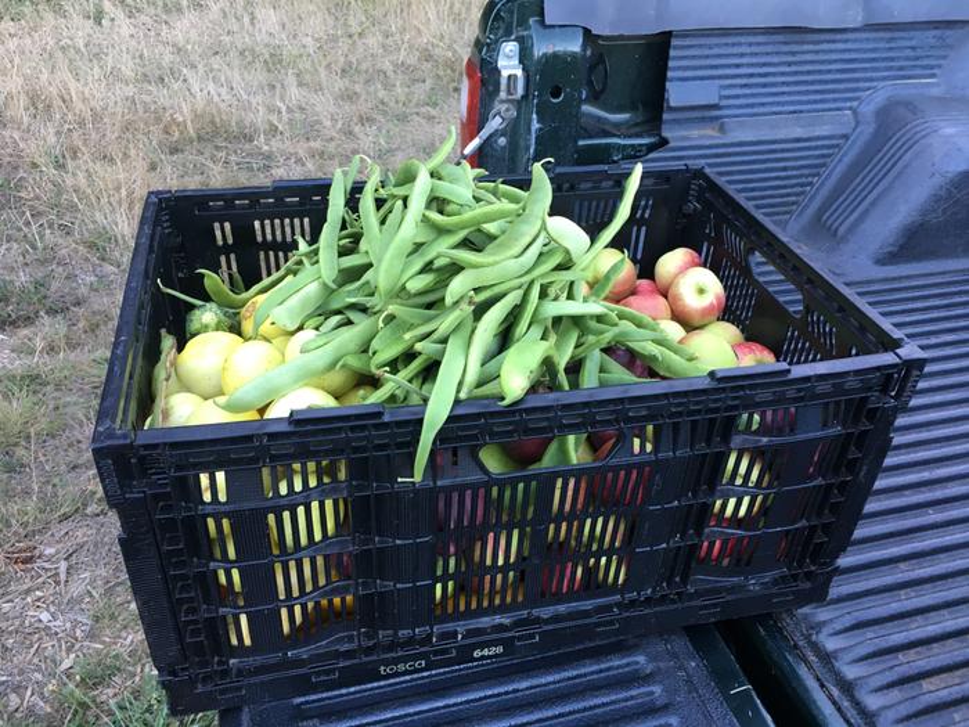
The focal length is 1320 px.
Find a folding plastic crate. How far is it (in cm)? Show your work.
Location: (474, 535)
Edge pixels: (121, 521), (910, 396)
Size in the image = √((910 - 121)² + (521 - 396)²) = 799 px
Real size ≈ 59.4 cm
Distance = focal length × real size / size in the image = 1320 × 59.4 / 799 = 98.1 cm
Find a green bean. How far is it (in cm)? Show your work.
Location: (442, 393)
Edge pixels: (415, 479), (468, 316)
Size in the image = √((468 - 415)² + (479 - 316)²) = 171 px
Real size ≈ 11.6 cm
Distance = focal length × real size / size in the image = 1320 × 11.6 / 171 = 89.5 cm
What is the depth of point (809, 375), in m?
0.944
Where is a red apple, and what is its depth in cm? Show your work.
Location: (696, 298)
Edge pixels: (688, 324), (705, 267)
Size in the image = √((705 - 688)² + (324 - 267)²) = 59 px
Real size ≈ 5.5 cm
Distance = focal length × real size / size in the image = 1320 × 5.5 / 59 = 123.1 cm
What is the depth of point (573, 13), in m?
1.273
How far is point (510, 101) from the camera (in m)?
1.311
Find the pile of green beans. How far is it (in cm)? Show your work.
Location: (450, 297)
Edge pixels: (205, 288), (691, 355)
Size in the image = √((691 - 205)² + (355 - 288)²) = 491 px
Real size ≈ 37.8 cm
Distance = focal length × real size / size in the image = 1320 × 37.8 / 491 = 101.6 cm
